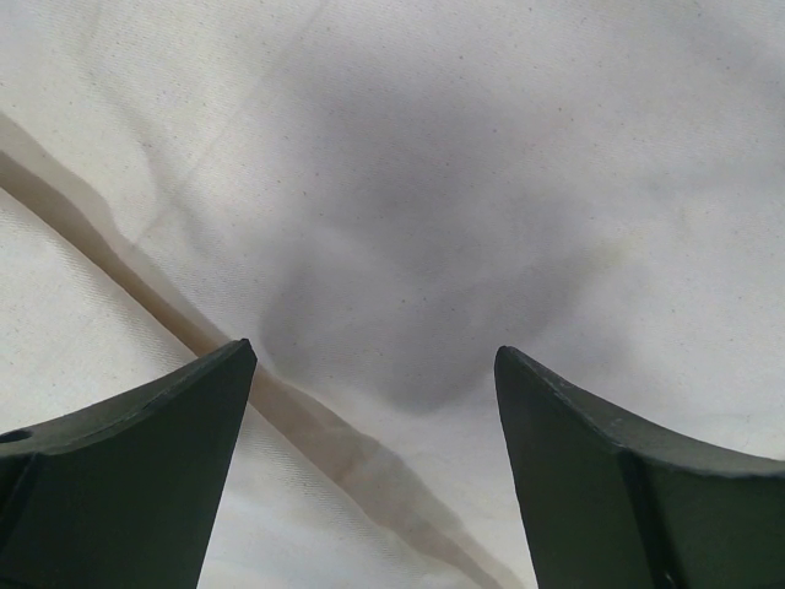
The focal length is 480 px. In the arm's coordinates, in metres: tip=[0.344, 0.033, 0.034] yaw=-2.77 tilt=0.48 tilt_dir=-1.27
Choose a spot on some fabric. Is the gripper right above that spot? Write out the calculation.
Fabric: pixel (385, 193)
Going straight down, the gripper lands at: (372, 322)
Error right in the picture ~ 0.005 m
Error up in the picture ~ 0.045 m
Picture right, in the arm's axes = (cos(yaw), sin(yaw)) = (cos(-2.77), sin(-2.77)) = (-0.932, -0.363)
Picture up, in the arm's axes = (-sin(yaw), cos(yaw)) = (0.363, -0.932)
Move = error right * picture right + error up * picture up = 0.005 * (-0.932, -0.363) + 0.045 * (0.363, -0.932) = (0.012, -0.044) m
Target = tip + move = (0.344, 0.033) + (0.012, -0.044) = (0.356, -0.011) m
Distance to move = sqrt(0.012**2 + (-0.044)**2) = 0.046 m
Lined up (within 0.02 m)? 0.046 >= 0.02, so no
